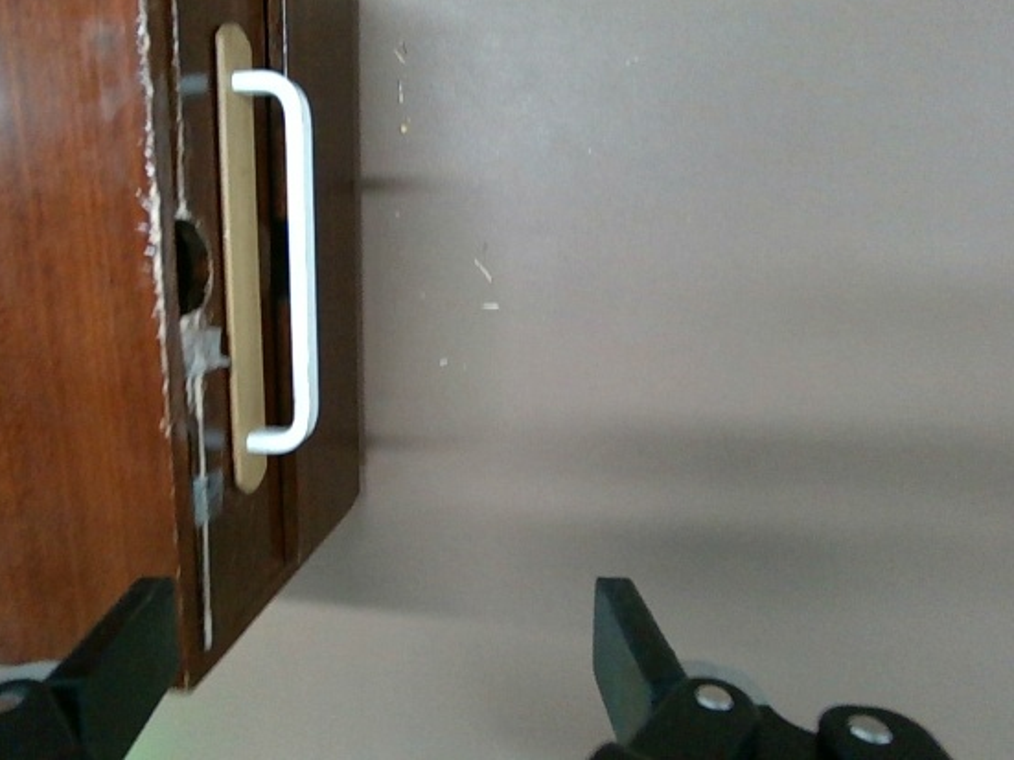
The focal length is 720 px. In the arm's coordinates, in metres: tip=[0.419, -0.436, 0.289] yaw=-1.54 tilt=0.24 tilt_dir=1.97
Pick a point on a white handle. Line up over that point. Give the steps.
White handle: at (271, 442)
Where the gripper would land: (519, 344)
Error right in the image ≈ -0.090 m
Error up in the image ≈ -0.012 m
Image right, in the arm's axes = (cos(yaw), sin(yaw)) = (cos(-1.54), sin(-1.54)) = (0.031, -1.000)
Image up, in the arm's axes = (-sin(yaw), cos(yaw)) = (1.000, 0.031)
Move = error right × image right + error up × image up = -0.090 × (0.031, -1.000) + (-0.012) × (1.000, 0.031) = (-0.015, 0.090) m
New position = tip + move = (0.419, -0.436) + (-0.015, 0.090) = (0.404, -0.346) m
Distance to move = √((-0.015)² + 0.090²) = 0.091 m
Already lined up (within 0.02 m)? 0.091 ≥ 0.02, so no
